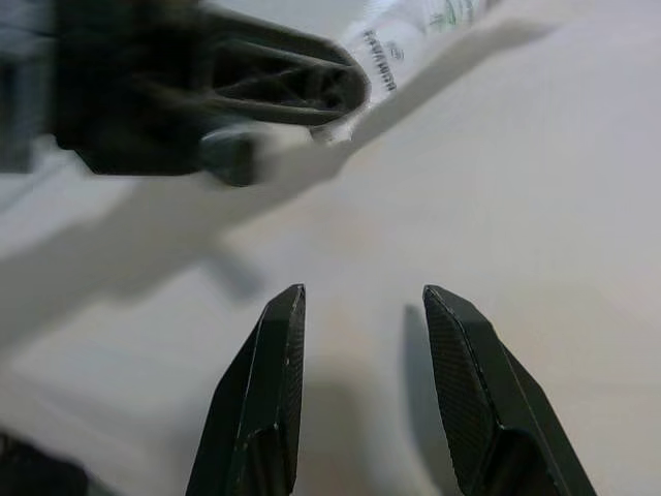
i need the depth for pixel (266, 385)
around 0.072 m
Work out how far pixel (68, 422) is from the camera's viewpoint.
around 0.162 m
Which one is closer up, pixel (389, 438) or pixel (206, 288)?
pixel (389, 438)
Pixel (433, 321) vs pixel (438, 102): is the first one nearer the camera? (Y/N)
Y
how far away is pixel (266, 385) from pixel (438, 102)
around 0.176 m
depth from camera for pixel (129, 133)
around 0.103 m
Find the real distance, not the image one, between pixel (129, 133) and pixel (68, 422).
around 0.124 m
